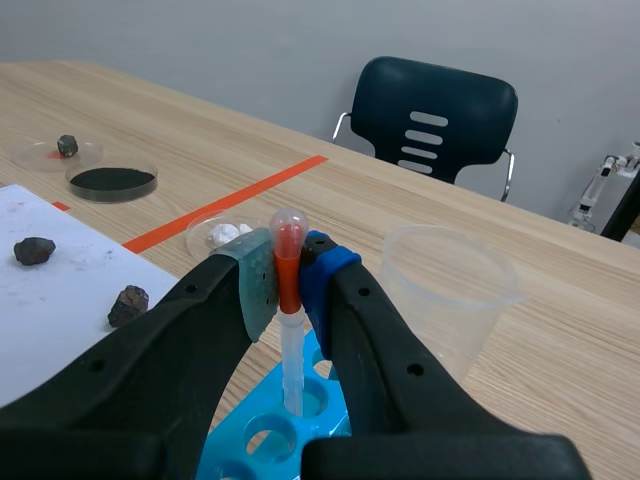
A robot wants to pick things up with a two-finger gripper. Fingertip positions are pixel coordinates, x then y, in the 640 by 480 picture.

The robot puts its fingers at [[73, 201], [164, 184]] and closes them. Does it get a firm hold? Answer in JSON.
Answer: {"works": true}

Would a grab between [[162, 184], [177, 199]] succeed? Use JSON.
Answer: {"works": false, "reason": "slips"}

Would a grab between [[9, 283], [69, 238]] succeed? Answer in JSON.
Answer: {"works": true}

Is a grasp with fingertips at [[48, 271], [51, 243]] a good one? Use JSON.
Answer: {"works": true}

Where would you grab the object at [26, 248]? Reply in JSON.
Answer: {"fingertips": [[10, 245], [59, 269]]}

